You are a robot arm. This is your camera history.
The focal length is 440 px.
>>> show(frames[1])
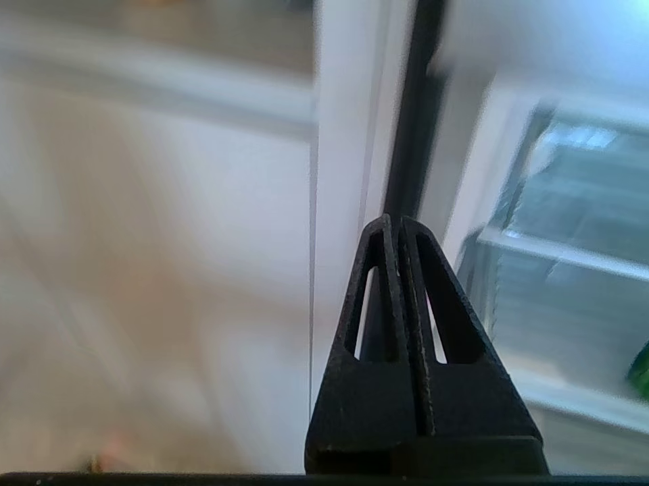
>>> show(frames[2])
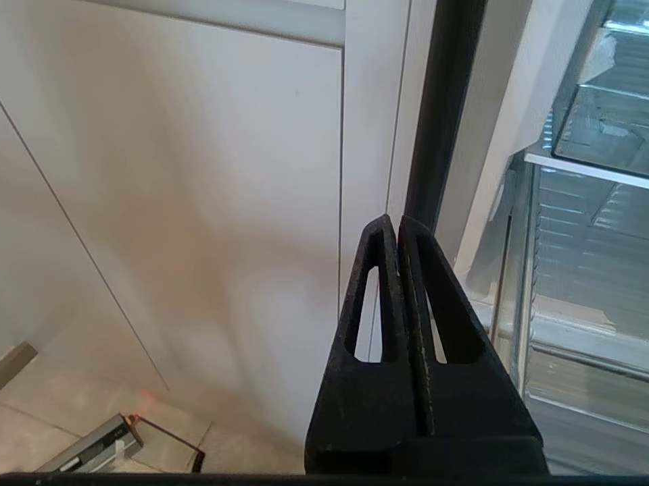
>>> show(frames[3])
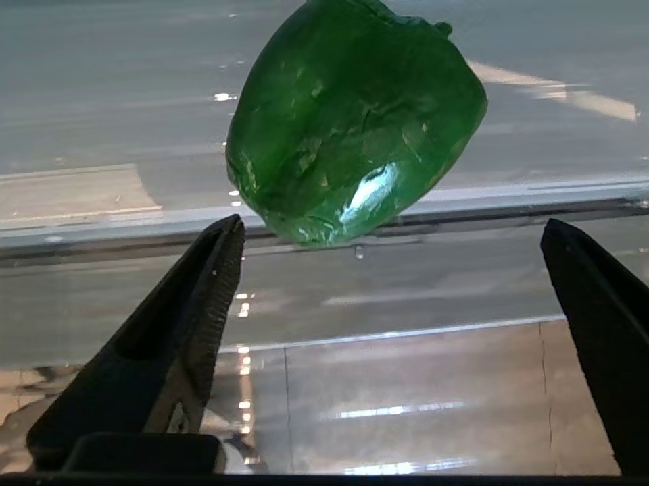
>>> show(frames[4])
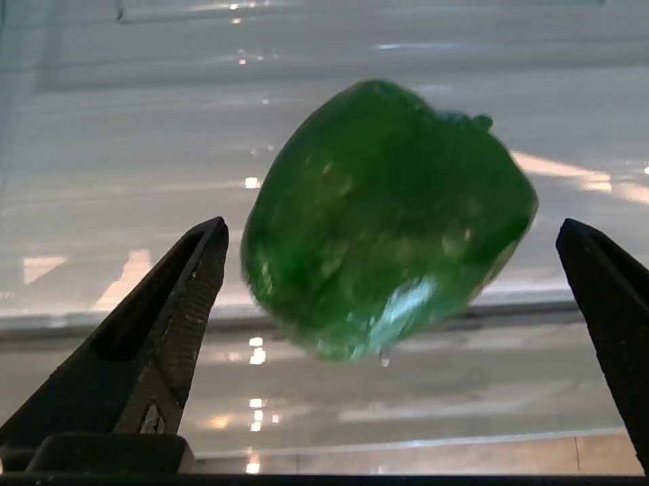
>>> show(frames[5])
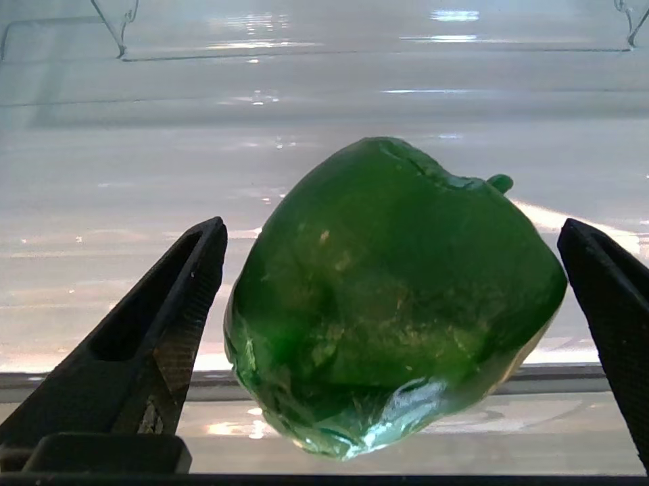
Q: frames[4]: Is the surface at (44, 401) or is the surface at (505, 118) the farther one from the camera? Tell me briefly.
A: The farther one is the surface at (505, 118).
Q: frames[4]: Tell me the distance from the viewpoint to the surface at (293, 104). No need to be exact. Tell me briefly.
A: Its depth is about 221 mm.
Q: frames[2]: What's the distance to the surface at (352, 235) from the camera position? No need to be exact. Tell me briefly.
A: The camera is 553 mm from the surface at (352, 235).
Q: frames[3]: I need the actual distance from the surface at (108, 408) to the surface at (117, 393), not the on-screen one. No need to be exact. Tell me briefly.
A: Looks like 3 mm.
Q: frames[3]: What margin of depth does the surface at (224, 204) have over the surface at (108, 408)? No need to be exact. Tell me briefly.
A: About 148 mm.
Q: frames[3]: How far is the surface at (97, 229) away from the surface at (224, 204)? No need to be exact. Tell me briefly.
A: They're about 65 mm apart.
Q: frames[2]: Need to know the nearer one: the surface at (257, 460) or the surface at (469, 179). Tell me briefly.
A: It's the surface at (469, 179).
